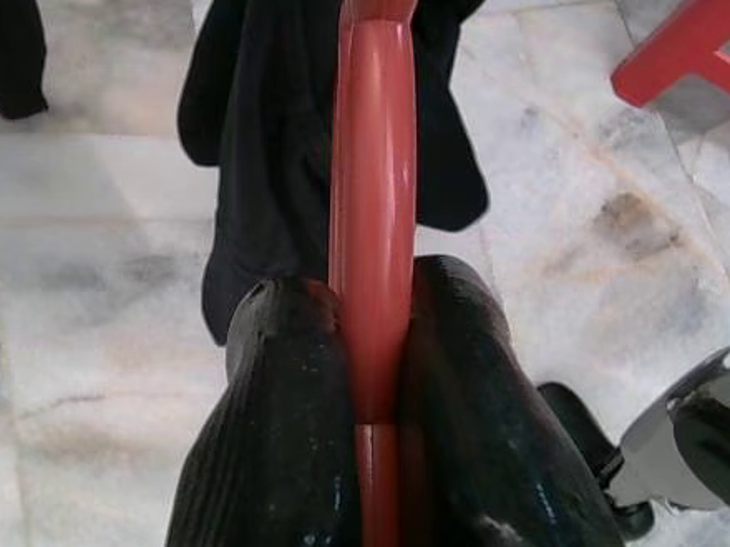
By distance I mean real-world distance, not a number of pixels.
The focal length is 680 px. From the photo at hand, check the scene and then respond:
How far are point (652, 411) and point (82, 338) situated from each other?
1.866ft

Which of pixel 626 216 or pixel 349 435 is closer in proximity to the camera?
pixel 349 435

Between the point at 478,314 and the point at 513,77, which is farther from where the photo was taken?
the point at 513,77

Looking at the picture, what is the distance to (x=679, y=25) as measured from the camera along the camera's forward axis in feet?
2.845

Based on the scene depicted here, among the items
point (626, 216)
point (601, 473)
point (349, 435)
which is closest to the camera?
point (349, 435)

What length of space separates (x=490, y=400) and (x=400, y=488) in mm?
17

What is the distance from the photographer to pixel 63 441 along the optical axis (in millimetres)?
689

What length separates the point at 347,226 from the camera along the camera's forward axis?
8.6 centimetres

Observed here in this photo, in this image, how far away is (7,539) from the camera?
0.653m

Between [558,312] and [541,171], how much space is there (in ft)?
0.622

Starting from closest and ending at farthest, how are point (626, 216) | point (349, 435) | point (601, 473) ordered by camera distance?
point (349, 435)
point (601, 473)
point (626, 216)

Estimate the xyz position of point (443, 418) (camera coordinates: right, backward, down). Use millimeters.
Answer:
(7, -65, 14)

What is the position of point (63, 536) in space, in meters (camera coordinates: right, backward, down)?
(-0.308, -0.664, 0.270)

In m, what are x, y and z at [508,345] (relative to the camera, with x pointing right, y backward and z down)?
(0.016, -0.076, 0.008)

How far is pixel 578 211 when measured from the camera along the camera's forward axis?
2.913 feet

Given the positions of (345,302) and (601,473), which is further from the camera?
(601,473)

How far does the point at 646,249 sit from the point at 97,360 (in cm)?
69.5

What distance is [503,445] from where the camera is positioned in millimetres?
62

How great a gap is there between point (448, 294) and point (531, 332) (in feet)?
2.529

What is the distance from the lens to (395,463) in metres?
0.076

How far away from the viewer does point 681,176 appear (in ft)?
3.089

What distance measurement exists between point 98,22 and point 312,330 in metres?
0.912

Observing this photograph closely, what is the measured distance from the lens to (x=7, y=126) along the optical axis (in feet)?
2.573
